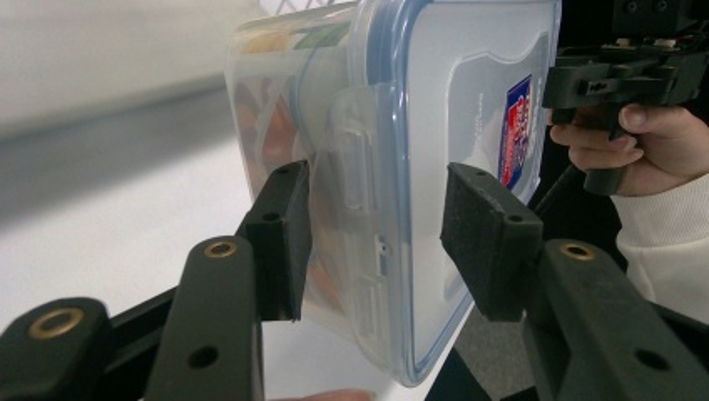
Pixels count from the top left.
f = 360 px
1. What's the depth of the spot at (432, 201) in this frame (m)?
0.13
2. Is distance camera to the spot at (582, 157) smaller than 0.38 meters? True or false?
True
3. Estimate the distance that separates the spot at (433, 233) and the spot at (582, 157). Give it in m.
0.20
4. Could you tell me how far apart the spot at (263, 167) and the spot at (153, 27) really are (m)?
0.19
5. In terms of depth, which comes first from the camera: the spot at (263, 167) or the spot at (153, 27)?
spot at (263, 167)
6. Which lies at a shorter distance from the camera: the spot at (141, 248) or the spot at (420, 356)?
spot at (420, 356)
